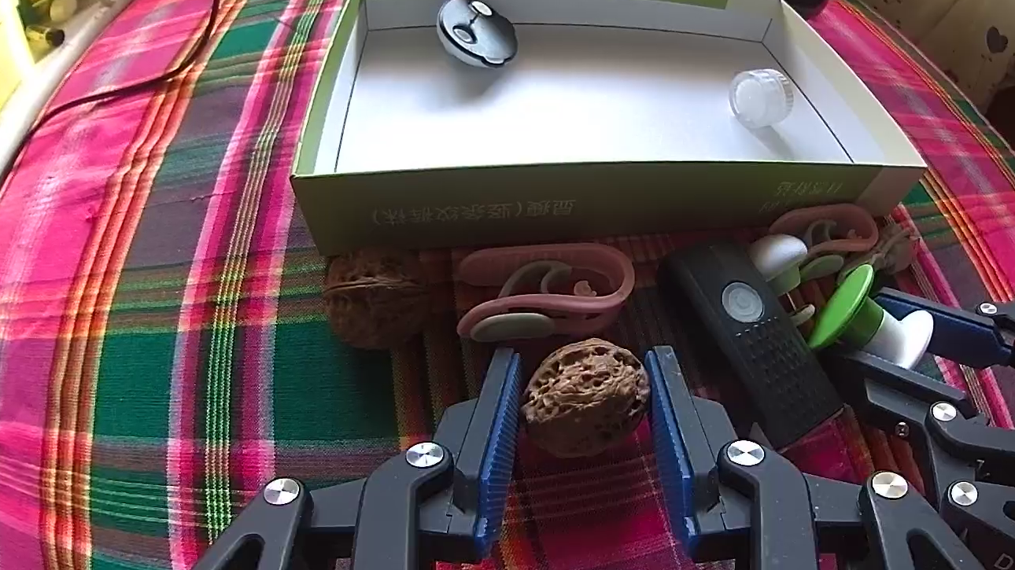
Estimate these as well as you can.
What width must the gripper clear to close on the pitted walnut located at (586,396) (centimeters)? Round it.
3

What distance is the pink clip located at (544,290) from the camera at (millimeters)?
131

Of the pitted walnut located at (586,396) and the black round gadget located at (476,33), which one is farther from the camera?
black round gadget

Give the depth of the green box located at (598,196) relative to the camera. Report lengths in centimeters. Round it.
14

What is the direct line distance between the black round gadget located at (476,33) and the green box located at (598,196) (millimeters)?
107

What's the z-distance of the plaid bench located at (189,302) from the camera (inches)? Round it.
5

